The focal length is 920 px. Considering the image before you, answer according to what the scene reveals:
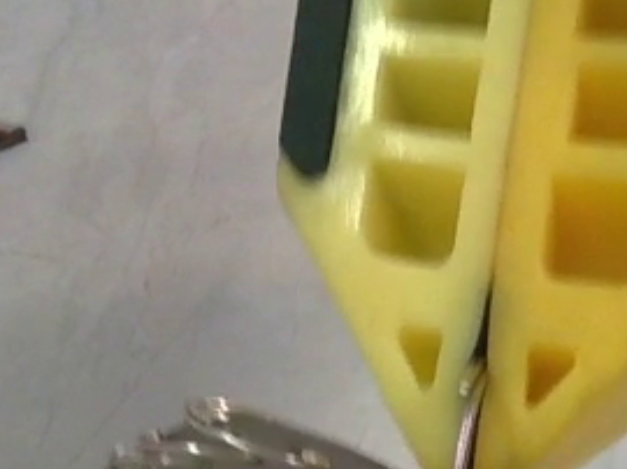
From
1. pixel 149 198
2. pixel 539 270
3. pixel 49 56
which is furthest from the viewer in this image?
pixel 49 56

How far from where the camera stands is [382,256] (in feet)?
0.311

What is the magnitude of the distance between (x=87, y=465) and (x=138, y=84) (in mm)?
252

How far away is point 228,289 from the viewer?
40.2 centimetres

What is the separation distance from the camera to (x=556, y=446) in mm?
88

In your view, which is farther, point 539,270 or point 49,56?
point 49,56

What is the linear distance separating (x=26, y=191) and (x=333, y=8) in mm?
383

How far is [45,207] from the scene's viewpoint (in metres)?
0.446

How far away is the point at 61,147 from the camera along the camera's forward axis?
48.2 cm

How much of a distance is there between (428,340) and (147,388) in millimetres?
285

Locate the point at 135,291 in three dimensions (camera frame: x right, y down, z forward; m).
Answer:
(-0.075, 0.024, 0.402)

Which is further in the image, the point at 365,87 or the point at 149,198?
the point at 149,198

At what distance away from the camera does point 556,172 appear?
0.088 m

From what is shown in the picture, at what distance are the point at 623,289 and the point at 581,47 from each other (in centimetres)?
2.4

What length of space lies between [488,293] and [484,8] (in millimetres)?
32

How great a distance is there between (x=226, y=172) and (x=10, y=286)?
116 millimetres

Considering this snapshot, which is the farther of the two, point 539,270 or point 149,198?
point 149,198

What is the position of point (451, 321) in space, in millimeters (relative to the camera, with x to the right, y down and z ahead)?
(14, 9, 90)

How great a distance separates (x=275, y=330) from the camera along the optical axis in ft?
1.256

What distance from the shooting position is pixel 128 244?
0.426m

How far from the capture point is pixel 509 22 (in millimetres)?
91

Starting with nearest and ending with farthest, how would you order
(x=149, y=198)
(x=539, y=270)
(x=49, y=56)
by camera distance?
1. (x=539, y=270)
2. (x=149, y=198)
3. (x=49, y=56)

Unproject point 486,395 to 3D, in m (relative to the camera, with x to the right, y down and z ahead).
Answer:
(0.017, 0.016, 0.090)
